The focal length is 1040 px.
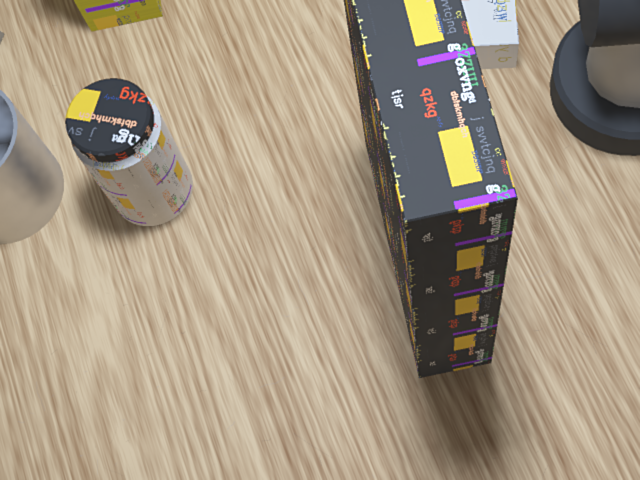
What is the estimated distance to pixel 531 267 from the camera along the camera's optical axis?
765 mm

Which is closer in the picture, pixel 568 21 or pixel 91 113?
pixel 91 113

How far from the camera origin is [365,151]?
81.5 centimetres

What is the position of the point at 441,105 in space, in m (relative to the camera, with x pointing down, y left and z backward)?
(-0.064, -0.058, -0.495)

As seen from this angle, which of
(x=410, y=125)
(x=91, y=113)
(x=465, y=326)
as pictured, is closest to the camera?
(x=410, y=125)

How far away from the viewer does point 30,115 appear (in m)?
0.861

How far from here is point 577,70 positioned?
2.563 ft

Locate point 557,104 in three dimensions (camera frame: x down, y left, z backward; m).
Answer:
(-0.103, -0.181, -0.792)

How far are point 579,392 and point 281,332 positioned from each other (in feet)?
0.713

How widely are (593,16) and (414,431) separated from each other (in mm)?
305

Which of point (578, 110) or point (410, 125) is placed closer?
point (410, 125)

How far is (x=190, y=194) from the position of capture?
80.8cm

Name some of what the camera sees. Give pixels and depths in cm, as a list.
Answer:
- box (435, 174): 48.2 cm

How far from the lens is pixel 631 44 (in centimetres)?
69.4

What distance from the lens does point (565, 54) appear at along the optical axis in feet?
2.583

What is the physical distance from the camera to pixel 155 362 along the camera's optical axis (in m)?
0.770

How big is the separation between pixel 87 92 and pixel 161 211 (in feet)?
0.376

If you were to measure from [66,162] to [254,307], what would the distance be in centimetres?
20.3
